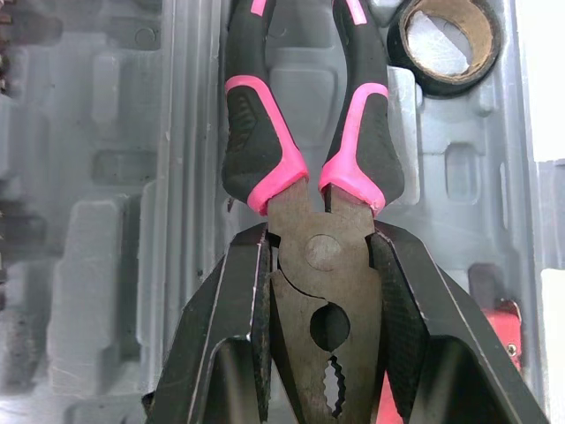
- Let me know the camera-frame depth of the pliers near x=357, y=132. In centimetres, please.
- 9.1 centimetres
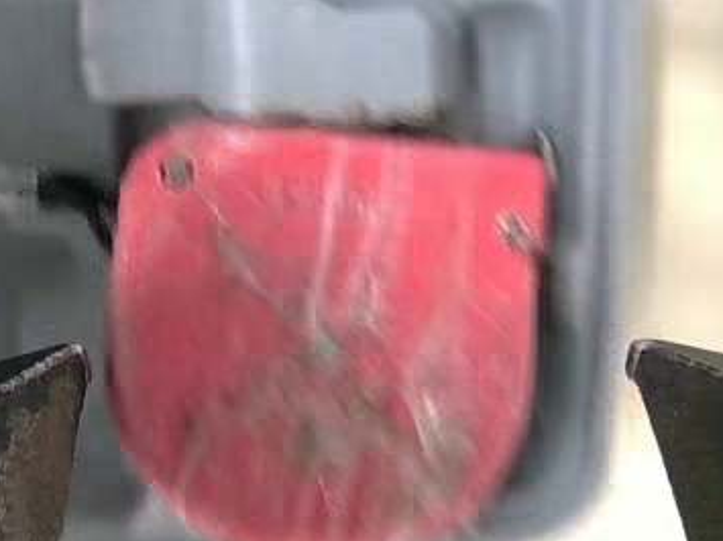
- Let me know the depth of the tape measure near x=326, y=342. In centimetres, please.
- 9.9 centimetres
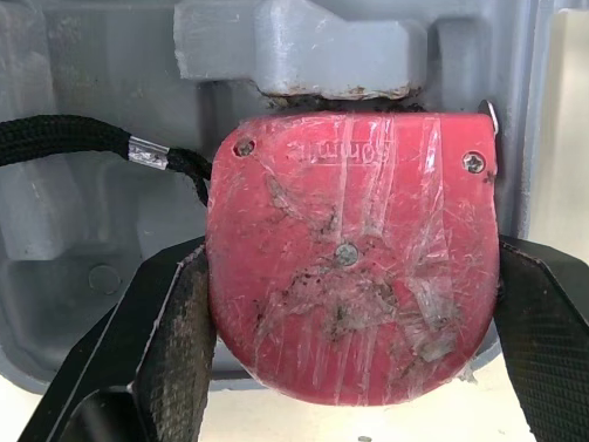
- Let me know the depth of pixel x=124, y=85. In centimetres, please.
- 9.6 centimetres
